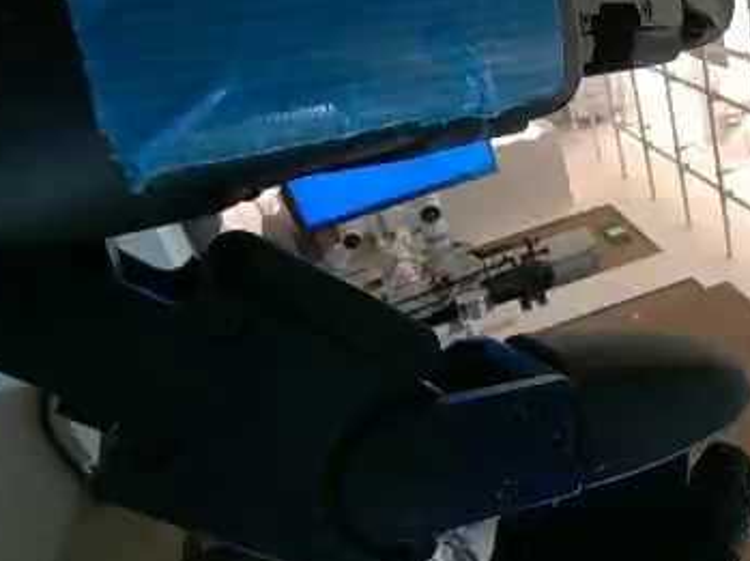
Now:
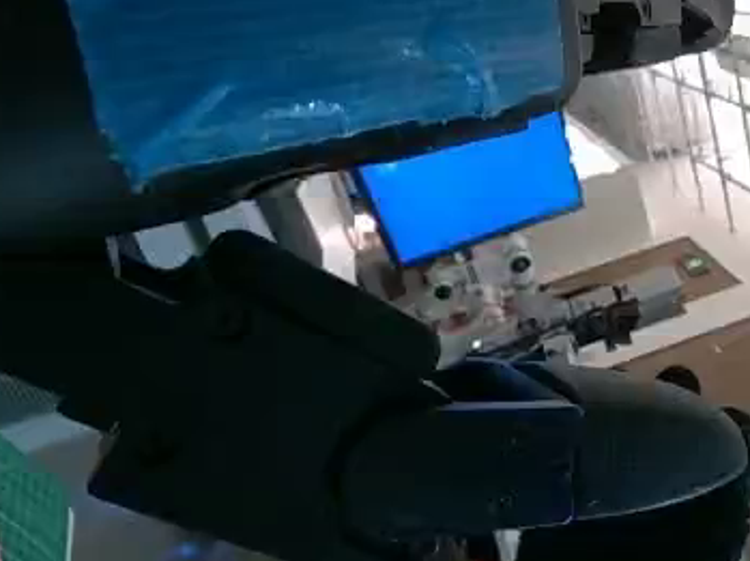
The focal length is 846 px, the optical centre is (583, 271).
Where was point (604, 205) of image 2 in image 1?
[523, 170]
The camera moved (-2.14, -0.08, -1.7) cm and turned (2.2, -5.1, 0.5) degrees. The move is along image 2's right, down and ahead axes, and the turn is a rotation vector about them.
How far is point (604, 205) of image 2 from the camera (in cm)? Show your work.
Match in image 1: (523, 170)
Lens distortion: small
With the camera's turn undone = (523, 170) rotated by (-2.2, 5.1, -0.5) degrees = (598, 203)
Shift in x = 598 - 604 = -6 px, too small to triangulate
Estimated depth ≈ 479.5 cm
